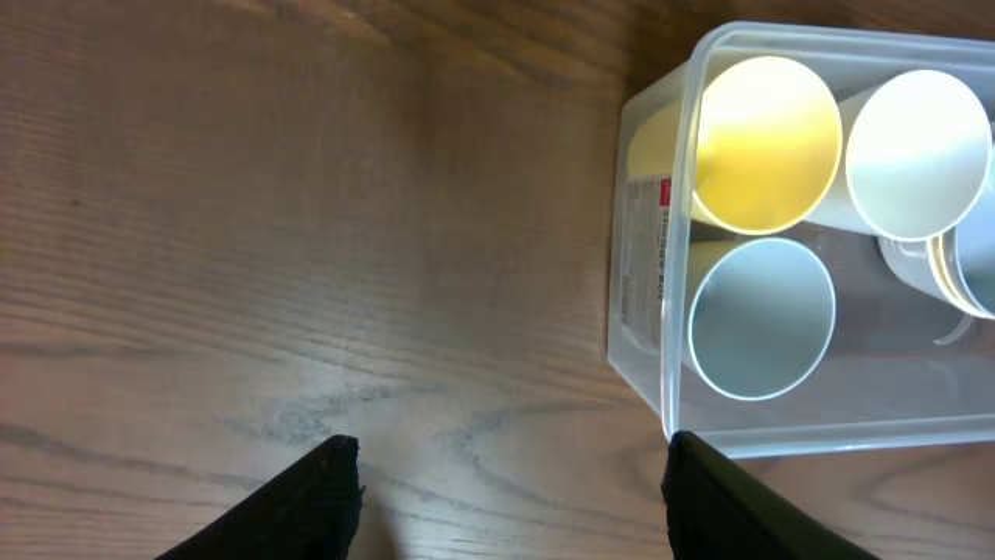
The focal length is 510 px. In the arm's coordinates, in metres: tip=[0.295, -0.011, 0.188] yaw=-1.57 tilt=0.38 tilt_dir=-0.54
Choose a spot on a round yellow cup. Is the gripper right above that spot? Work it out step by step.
Round yellow cup: pixel (768, 129)
Where the gripper would land: (429, 295)
Offset right in the picture ≈ 0.166 m
Offset up in the picture ≈ 0.090 m
Picture right, in the arm's axes = (cos(yaw), sin(yaw)) = (cos(-1.57), sin(-1.57)) = (0.001, -1.000)
Picture up, in the arm's axes = (-sin(yaw), cos(yaw)) = (1.000, 0.001)
Move = offset right * picture right + offset up * picture up = 0.166 * (0.001, -1.000) + 0.090 * (1.000, 0.001) = (0.090, -0.166) m
Target = tip + move = (0.295, -0.011) + (0.090, -0.166) = (0.385, -0.177) m
Length of the move = sqrt(0.090^2 + (-0.166)^2) = 0.189 m
Lined up (within 0.02 m)? 0.189 >= 0.02, so no
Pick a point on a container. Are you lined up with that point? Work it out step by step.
Container: pixel (896, 391)
Where the gripper would land: (429, 295)
Offset right in the picture ≈ 0.337 m
Offset up in the picture ≈ -0.078 m
Picture right, in the arm's axes = (cos(yaw), sin(yaw)) = (cos(-1.57), sin(-1.57)) = (0.001, -1.000)
Picture up, in the arm's axes = (-sin(yaw), cos(yaw)) = (1.000, 0.001)
Move = offset right * picture right + offset up * picture up = 0.337 * (0.001, -1.000) + (-0.078) * (1.000, 0.001) = (-0.078, -0.337) m
Target = tip + move = (0.295, -0.011) + (-0.078, -0.337) = (0.217, -0.348) m
Length of the move = sqrt((-0.078)^2 + (-0.337)^2) = 0.346 m
Lined up (within 0.02 m)? 0.346 >= 0.02, so no
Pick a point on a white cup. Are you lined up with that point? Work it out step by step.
White cup: pixel (757, 296)
Where the gripper would land: (429, 295)
Offset right in the picture ≈ 0.173 m
Offset up in the picture ≈ 0.004 m
Picture right, in the arm's axes = (cos(yaw), sin(yaw)) = (cos(-1.57), sin(-1.57)) = (0.001, -1.000)
Picture up, in the arm's axes = (-sin(yaw), cos(yaw)) = (1.000, 0.001)
Move = offset right * picture right + offset up * picture up = 0.173 * (0.001, -1.000) + 0.004 * (1.000, 0.001) = (0.004, -0.173) m
Target = tip + move = (0.295, -0.011) + (0.004, -0.173) = (0.299, -0.184) m
Length of the move = sqrt(0.004^2 + (-0.173)^2) = 0.173 m
Lined up (within 0.02 m)? 0.173 >= 0.02, so no
